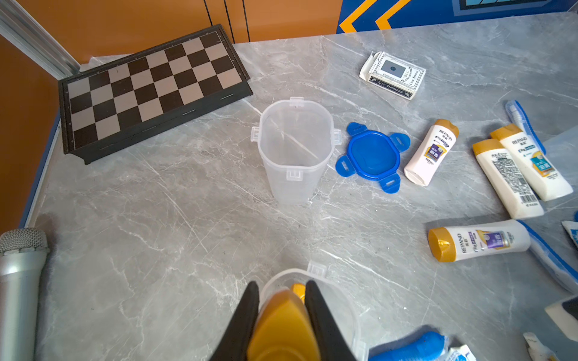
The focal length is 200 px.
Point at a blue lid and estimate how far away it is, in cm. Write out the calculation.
Position in the image: (370, 159)
Edges: (347, 151), (399, 164)
Span in the image = √((399 - 347)² + (164 - 151)²) = 54 px
Actual span ≈ 8.5 cm
Depth = focal length · actual span / span in the image = 200 · 8.5 / 54 = 31.5 cm
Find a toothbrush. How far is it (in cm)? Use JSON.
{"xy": [514, 110], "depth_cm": 35.7}
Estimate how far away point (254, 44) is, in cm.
44.5
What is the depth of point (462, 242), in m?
0.269
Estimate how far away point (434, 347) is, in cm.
23.8
